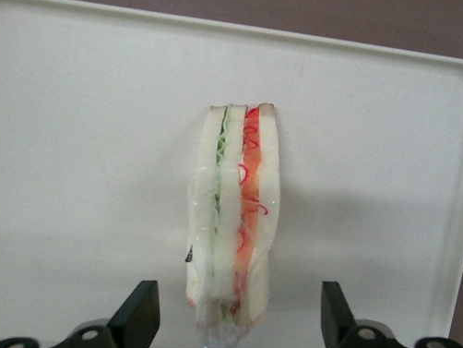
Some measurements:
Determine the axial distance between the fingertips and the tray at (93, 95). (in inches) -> Approximately 3.9 in
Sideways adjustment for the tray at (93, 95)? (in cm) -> Left by 10.8 cm
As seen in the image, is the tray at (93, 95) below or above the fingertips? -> Above
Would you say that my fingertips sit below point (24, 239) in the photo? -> Yes
